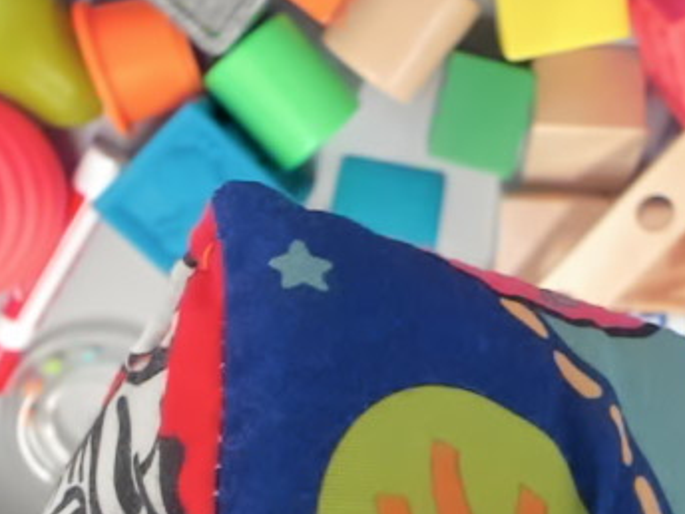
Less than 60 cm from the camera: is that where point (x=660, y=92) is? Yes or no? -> Yes
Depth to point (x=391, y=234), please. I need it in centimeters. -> 41
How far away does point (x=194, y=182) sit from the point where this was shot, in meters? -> 0.37
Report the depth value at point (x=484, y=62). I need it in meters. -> 0.38
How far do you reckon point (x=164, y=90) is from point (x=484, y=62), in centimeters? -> 12
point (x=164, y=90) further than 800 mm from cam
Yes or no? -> No
